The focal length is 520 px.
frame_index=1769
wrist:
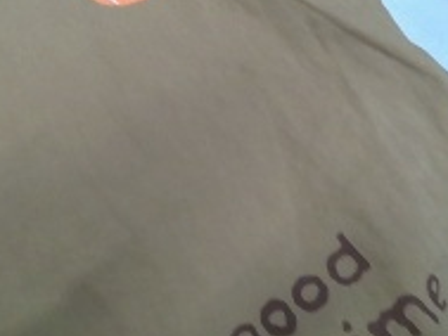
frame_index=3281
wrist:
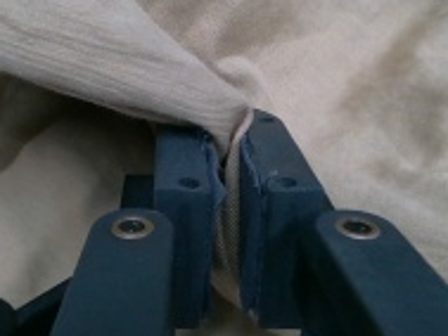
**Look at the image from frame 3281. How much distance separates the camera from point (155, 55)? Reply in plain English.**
Approximately 3.9 inches.

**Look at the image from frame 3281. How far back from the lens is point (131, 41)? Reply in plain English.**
Approximately 3.9 inches.

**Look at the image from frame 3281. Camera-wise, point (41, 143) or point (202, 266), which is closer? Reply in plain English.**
point (202, 266)

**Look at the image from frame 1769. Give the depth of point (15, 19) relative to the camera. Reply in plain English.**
The camera is 6.3 inches from point (15, 19).

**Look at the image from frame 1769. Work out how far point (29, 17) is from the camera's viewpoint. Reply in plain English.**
Estimated at 6.4 inches.

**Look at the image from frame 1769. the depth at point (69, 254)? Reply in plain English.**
5.1 inches, roughly.

